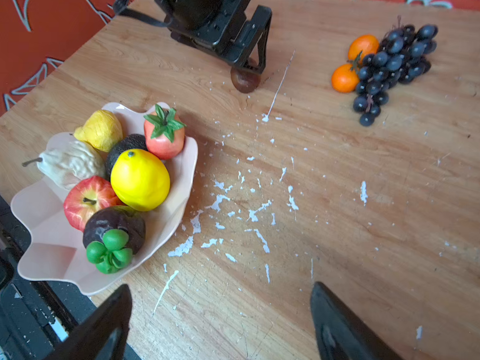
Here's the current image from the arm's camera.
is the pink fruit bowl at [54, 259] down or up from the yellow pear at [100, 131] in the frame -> down
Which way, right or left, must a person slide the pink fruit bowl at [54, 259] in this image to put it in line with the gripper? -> right
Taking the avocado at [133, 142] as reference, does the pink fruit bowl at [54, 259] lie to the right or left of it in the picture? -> left
